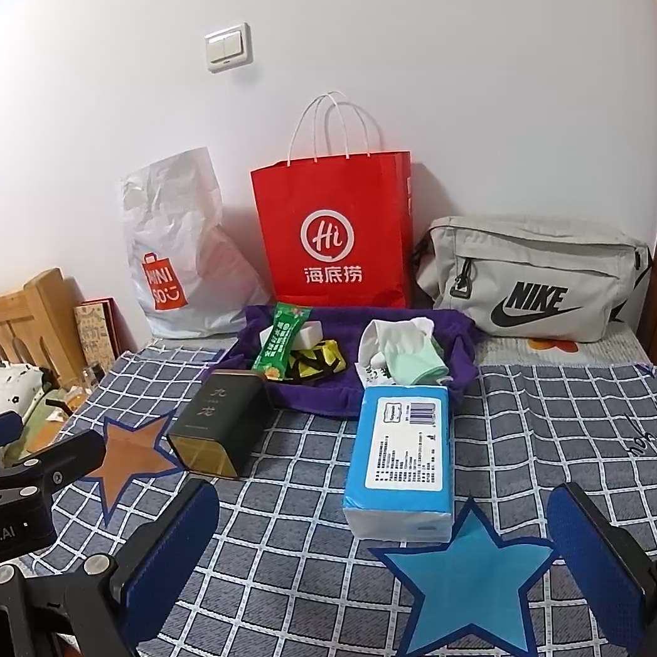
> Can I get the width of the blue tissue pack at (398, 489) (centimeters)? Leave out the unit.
8.8
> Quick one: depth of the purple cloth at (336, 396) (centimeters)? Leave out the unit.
44.1
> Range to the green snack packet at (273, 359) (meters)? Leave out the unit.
0.493
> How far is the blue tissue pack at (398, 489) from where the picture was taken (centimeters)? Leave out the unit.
30.5
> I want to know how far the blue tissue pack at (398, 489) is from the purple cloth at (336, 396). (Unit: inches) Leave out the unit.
6.5
